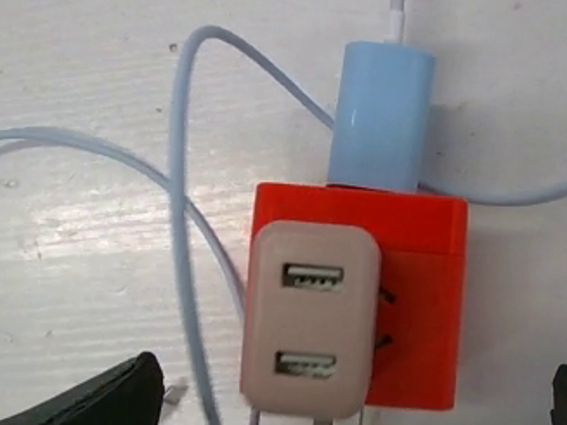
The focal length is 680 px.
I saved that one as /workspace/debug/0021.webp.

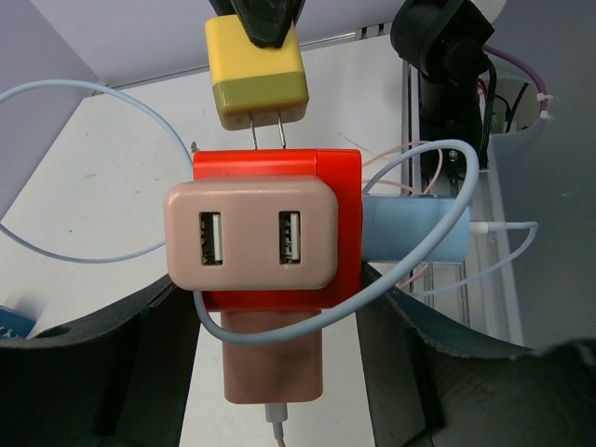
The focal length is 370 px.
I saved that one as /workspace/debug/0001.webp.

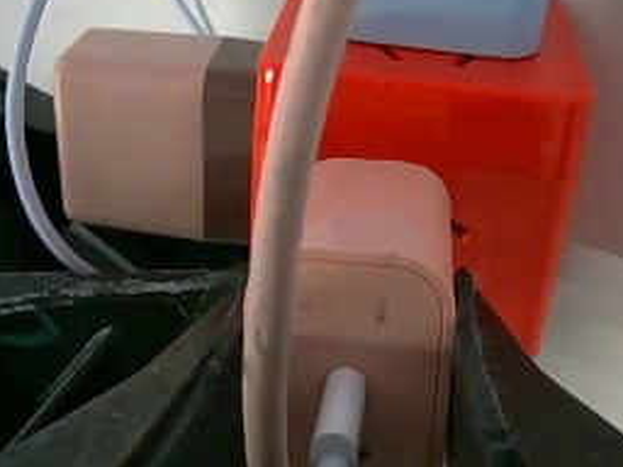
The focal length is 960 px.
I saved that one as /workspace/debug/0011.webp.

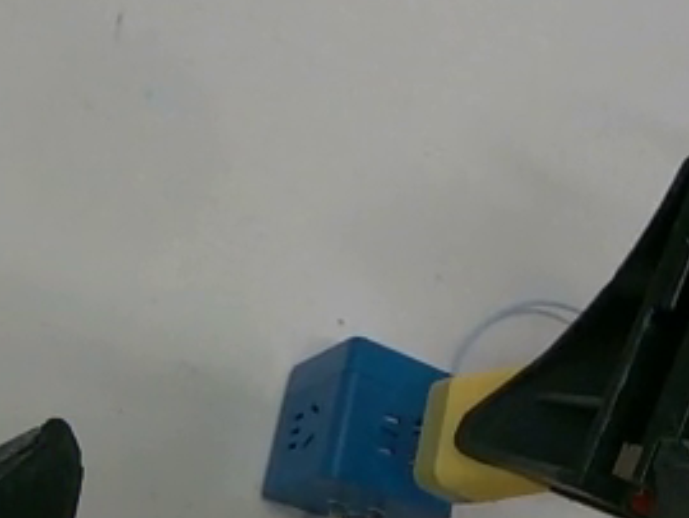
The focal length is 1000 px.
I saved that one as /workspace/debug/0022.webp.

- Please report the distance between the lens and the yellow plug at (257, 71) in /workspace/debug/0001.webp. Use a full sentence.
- Relative to the camera, the yellow plug at (257, 71) in /workspace/debug/0001.webp sits at a depth of 15.6 centimeters.
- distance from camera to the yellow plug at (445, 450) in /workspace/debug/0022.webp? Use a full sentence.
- The yellow plug at (445, 450) in /workspace/debug/0022.webp appears at a camera distance of 33.2 centimeters.
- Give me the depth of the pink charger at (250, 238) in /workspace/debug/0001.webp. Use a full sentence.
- The camera depth at the pink charger at (250, 238) in /workspace/debug/0001.webp is 8.8 centimeters.
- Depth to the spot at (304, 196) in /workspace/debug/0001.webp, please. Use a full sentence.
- From the lens, the spot at (304, 196) in /workspace/debug/0001.webp is about 8.8 centimeters away.
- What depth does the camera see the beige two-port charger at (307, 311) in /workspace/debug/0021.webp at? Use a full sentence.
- The beige two-port charger at (307, 311) in /workspace/debug/0021.webp appears at a camera distance of 13.8 centimeters.
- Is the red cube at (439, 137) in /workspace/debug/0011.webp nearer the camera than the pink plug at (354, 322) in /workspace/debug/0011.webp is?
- no
